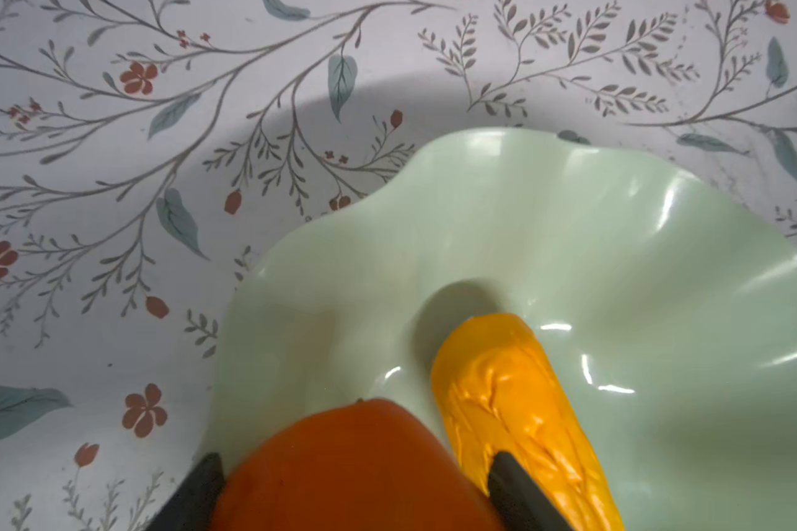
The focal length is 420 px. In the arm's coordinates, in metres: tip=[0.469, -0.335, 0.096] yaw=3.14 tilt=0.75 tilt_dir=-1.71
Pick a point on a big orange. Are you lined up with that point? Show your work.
Big orange: at (358, 510)
Where the gripper would land, going straight down: (351, 479)
Gap right in the image ≈ -0.001 m
Gap up in the image ≈ 0.000 m
Image right, in the arm's axes = (cos(yaw), sin(yaw)) = (cos(3.14), sin(3.14)) = (-1.000, 0.002)
Image up, in the arm's axes = (-sin(yaw), cos(yaw)) = (-0.002, -1.000)
Move = gap right × image right + gap up × image up = -0.001 × (-1.000, 0.002) + 0.000 × (-0.002, -1.000) = (0.001, 0.000) m
Goal = tip + move = (0.469, -0.335) + (0.001, 0.000) = (0.470, -0.335) m
Distance to move = √(0.001² + 0.000²) = 0.001 m
Lined up (within 0.02 m)? 0.001 < 0.02, so yes
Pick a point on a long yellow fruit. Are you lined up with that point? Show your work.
Long yellow fruit: at (519, 414)
Where the gripper would land, going straight down: (351, 479)
Gap right in the image ≈ 0.057 m
Gap up in the image ≈ 0.009 m
Image right, in the arm's axes = (cos(yaw), sin(yaw)) = (cos(3.14), sin(3.14)) = (-1.000, 0.002)
Image up, in the arm's axes = (-sin(yaw), cos(yaw)) = (-0.002, -1.000)
Move = gap right × image right + gap up × image up = 0.057 × (-1.000, 0.002) + 0.009 × (-0.002, -1.000) = (-0.057, -0.009) m
Goal = tip + move = (0.469, -0.335) + (-0.057, -0.009) = (0.412, -0.344) m
Distance to move = √((-0.057)² + (-0.009)²) = 0.058 m
Lined up (within 0.02 m)? 0.058 ≥ 0.02, so no
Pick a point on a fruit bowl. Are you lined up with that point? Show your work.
Fruit bowl: at (662, 265)
Where the gripper would land, going straight down: (351, 479)
Gap right in the image ≈ 0.114 m
Gap up in the image ≈ 0.054 m
Image right, in the arm's axes = (cos(yaw), sin(yaw)) = (cos(3.14), sin(3.14)) = (-1.000, 0.002)
Image up, in the arm's axes = (-sin(yaw), cos(yaw)) = (-0.002, -1.000)
Move = gap right × image right + gap up × image up = 0.114 × (-1.000, 0.002) + 0.054 × (-0.002, -1.000) = (-0.114, -0.054) m
Goal = tip + move = (0.469, -0.335) + (-0.114, -0.054) = (0.355, -0.389) m
Distance to move = √((-0.114)² + (-0.054)²) = 0.126 m
Lined up (within 0.02 m)? 0.126 ≥ 0.02, so no
